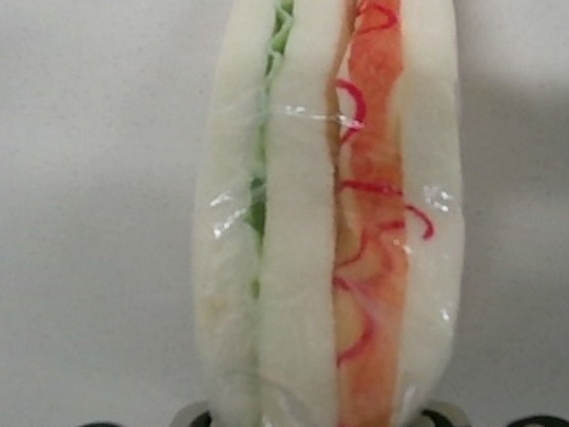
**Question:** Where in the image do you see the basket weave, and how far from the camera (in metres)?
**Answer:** I can't spot any basket weave.

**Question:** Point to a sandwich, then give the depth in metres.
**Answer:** (331, 196), 0.119 m

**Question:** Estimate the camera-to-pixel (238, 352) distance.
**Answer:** 0.112 m

